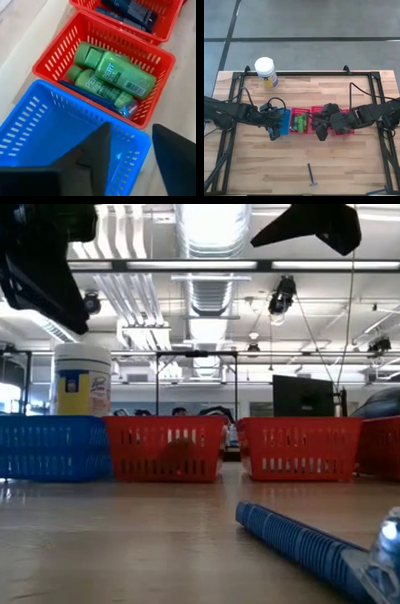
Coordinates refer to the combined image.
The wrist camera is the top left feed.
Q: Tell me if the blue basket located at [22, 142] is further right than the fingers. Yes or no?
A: No.
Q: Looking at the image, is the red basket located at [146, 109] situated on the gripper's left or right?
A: Right.
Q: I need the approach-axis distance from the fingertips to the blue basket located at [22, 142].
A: 94 millimetres.
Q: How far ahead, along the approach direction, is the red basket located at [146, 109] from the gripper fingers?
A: 109 millimetres.
